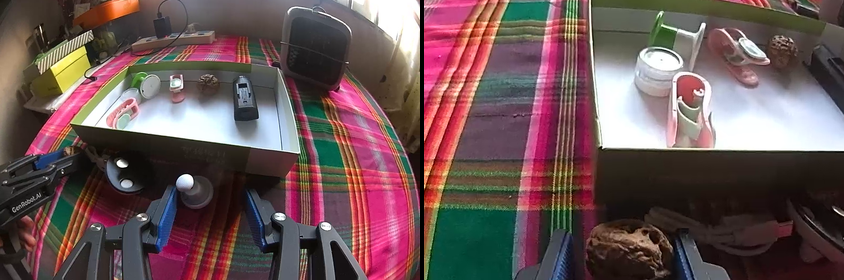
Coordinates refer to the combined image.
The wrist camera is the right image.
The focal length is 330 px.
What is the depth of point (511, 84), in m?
0.186
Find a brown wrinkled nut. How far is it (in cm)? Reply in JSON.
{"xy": [629, 256], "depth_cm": 10.3}
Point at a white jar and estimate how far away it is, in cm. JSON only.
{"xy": [657, 69], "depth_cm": 17.6}
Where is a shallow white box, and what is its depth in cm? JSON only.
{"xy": [771, 160], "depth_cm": 12.5}
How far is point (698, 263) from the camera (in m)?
0.095
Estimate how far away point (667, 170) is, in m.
0.124
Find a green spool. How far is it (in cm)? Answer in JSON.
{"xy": [670, 34], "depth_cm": 19.1}
